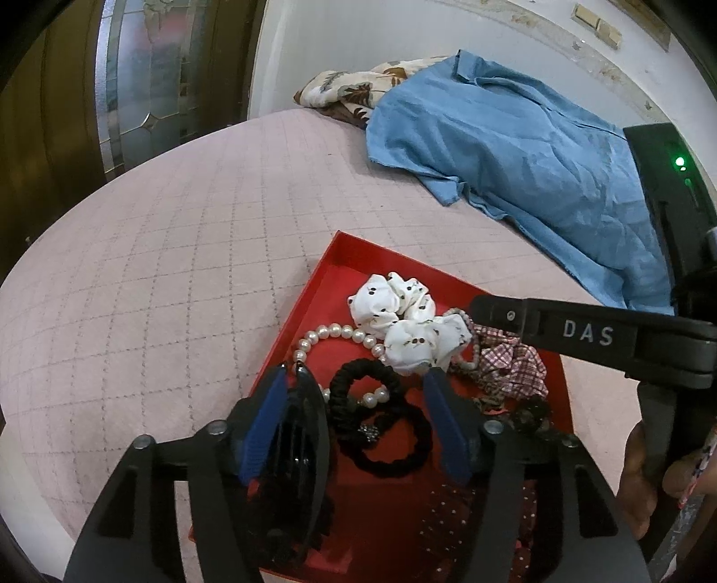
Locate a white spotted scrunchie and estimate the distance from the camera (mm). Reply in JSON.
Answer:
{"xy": [403, 314], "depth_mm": 198}

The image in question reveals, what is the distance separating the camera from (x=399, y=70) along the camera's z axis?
50.2 cm

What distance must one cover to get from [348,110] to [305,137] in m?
0.149

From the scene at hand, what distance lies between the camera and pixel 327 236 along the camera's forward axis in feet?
0.906

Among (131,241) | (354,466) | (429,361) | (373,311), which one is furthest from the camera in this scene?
(131,241)

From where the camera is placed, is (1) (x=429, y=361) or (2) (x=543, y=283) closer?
(1) (x=429, y=361)

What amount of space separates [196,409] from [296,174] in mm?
329

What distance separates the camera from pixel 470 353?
0.215m

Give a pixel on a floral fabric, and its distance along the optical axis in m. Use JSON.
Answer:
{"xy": [354, 85], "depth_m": 0.486}

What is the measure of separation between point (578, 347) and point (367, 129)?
1.599 ft

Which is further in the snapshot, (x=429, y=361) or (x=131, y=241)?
(x=131, y=241)

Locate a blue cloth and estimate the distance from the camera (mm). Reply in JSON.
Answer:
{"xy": [516, 148], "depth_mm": 391}

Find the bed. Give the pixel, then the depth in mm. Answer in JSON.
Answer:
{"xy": [157, 269], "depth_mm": 194}

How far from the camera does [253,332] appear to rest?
182mm

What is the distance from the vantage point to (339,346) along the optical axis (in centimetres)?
19.0

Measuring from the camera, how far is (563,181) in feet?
1.225

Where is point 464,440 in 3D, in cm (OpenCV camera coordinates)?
(3.1, 4.0, 6.8)

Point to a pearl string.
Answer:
[332, 334]

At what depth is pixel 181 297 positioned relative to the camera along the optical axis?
18.4 cm

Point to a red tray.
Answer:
[332, 265]

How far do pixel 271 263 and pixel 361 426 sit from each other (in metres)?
0.156

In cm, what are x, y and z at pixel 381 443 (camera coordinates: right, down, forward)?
(1.5, 8.7, 15.2)

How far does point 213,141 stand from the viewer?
397mm
